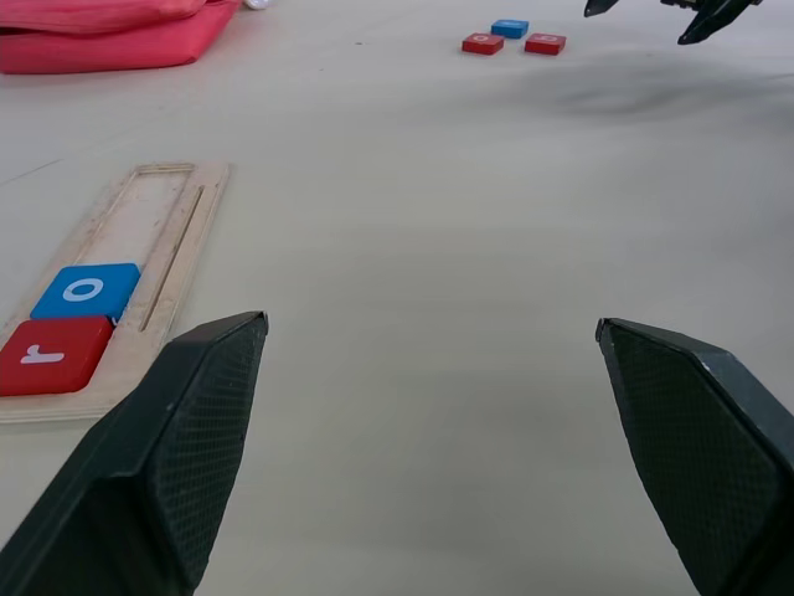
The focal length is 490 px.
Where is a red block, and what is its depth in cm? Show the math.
Location: (486, 44)
Endpoints: (463, 44), (503, 44)
Span in pixels = 503 - 463 = 40 px
Actual span: about 3.4 cm
Distance from the camera = focal length * actual span / span in pixels = 490 * 3.4 / 40 = 41.6 cm
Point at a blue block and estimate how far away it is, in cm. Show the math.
Location: (514, 30)
Endpoints: (491, 29), (527, 29)
Span in pixels = 527 - 491 = 36 px
Actual span: about 3.2 cm
Distance from the camera = focal length * actual span / span in pixels = 490 * 3.2 / 36 = 43.6 cm
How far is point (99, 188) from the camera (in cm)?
26.0
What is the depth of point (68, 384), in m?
0.152
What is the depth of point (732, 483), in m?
0.063
